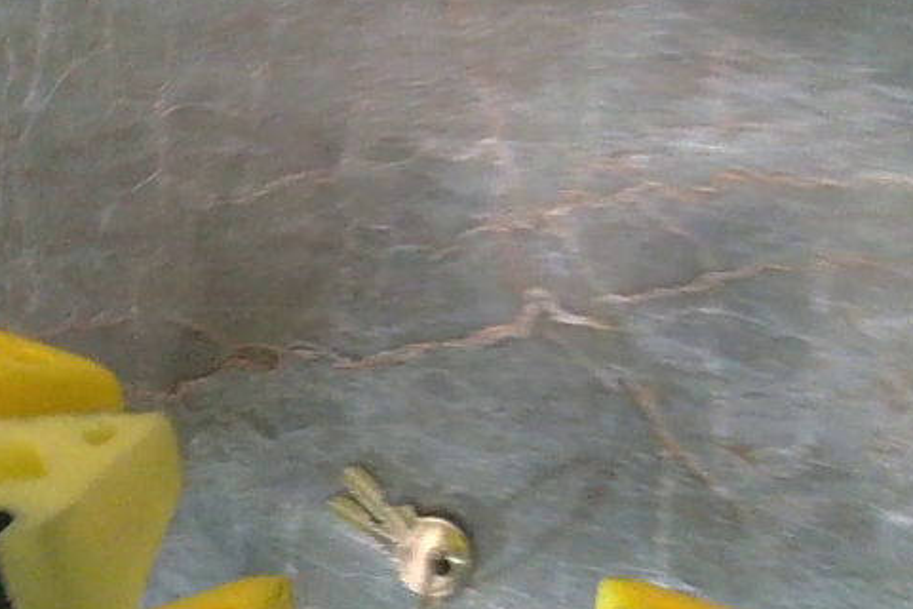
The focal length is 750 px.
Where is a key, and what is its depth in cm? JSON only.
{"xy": [407, 545], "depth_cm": 14.5}
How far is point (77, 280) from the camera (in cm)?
16.7
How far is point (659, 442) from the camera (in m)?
0.13
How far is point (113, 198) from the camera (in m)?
0.16
